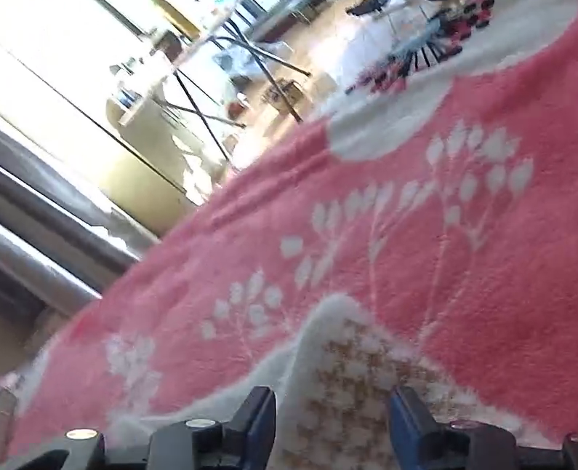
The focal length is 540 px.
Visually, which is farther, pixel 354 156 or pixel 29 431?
pixel 29 431

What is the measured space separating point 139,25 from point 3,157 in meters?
1.129

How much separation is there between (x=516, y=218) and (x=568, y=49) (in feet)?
0.348

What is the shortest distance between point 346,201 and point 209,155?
2.023 m

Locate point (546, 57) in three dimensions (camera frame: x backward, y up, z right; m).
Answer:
(-0.244, 0.093, 0.128)

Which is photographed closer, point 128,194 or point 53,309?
point 53,309

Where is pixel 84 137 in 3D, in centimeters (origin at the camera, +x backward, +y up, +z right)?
(-183.7, 35.7, -73.2)

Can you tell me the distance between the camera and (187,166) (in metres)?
2.145

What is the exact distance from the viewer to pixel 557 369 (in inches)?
5.99

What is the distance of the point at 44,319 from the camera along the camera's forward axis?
1.547 m

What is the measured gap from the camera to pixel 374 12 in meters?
1.911

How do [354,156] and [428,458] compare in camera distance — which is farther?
[354,156]

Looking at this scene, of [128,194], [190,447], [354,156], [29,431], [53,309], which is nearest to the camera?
[190,447]

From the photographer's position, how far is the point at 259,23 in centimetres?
285.1

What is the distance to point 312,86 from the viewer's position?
2.109m

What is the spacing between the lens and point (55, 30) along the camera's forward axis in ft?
6.418

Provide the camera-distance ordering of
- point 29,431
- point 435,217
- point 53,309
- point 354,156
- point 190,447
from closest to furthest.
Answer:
point 190,447 < point 435,217 < point 354,156 < point 29,431 < point 53,309

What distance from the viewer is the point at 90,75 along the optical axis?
2002 mm

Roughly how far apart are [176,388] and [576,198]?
0.243m

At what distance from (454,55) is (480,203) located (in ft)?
0.425

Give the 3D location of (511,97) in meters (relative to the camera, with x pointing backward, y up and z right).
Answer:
(-0.247, 0.070, 0.108)

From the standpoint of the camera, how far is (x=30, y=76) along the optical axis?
1.742 meters

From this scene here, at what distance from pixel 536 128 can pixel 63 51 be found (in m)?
2.116
